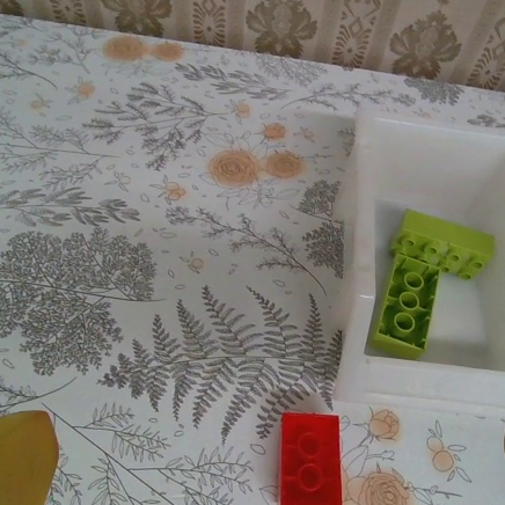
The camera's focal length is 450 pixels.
Input: Which horizontal direction does the lime green lego at (x=459, y=249) take toward the red two-stud brick at (x=309, y=477) in this image, right or left?
Output: left
Input: Is the lime green lego at (x=459, y=249) too wide to fit between the fingers when they open to 80 mm?
Output: no
Input: Relative to the photo, should the lime green lego at (x=459, y=249) be pushed down or up so it arrives at the red two-stud brick at (x=309, y=477)?
Output: down
